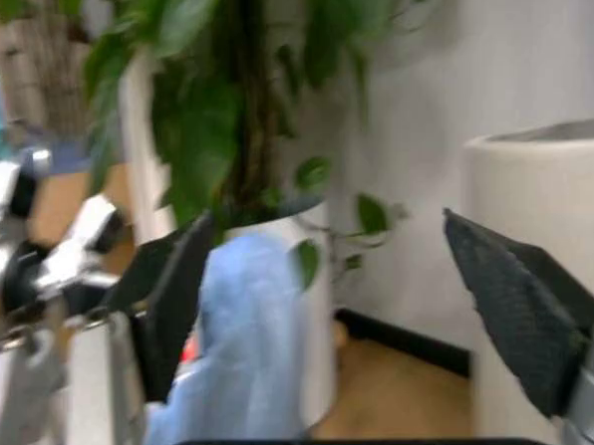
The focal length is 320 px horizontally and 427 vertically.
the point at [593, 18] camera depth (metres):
0.584
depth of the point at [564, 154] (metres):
0.226
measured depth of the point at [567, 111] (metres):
0.628
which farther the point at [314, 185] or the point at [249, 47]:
point at [249, 47]
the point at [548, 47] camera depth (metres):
0.638
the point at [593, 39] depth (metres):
0.588
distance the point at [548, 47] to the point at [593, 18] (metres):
0.067
